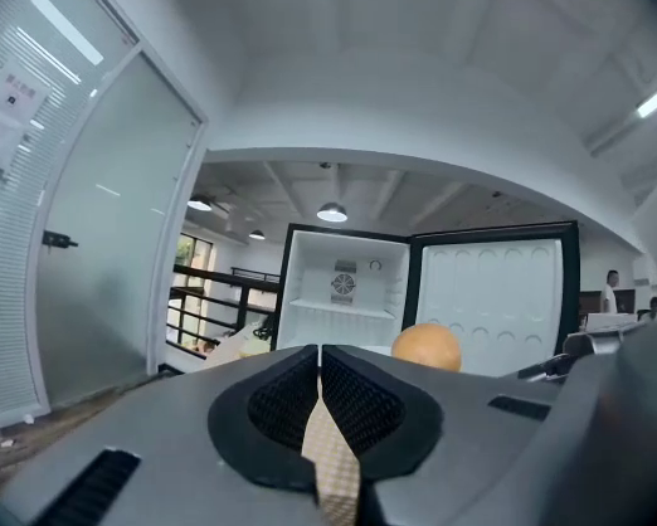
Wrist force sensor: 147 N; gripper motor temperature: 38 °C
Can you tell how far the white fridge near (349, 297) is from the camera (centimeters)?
79.2 centimeters
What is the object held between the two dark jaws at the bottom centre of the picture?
It is a pale, checked strip of material, possibly fabric.
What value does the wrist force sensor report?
147 N
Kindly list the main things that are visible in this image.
Gripper, checked strip, open refrigerator, round orange object, frosted glass door, ceiling lamps, black railing
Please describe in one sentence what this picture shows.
A robotic gripper holds a strip of checked material in front of an open small refrigerator, with a round orange object nearby, in a white-walled indoor space.
